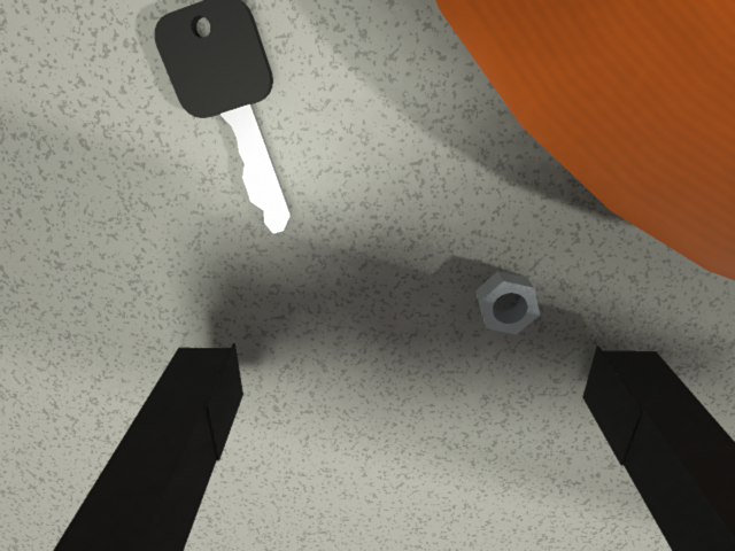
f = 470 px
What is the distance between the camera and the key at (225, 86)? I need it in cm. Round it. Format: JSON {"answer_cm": 10}
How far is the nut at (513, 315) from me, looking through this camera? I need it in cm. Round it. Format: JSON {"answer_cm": 12}
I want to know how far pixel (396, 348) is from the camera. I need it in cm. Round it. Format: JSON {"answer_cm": 13}
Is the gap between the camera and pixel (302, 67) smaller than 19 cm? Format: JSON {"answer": true}
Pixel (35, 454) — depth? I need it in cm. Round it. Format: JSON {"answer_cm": 15}
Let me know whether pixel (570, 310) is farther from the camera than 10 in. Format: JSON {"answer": false}
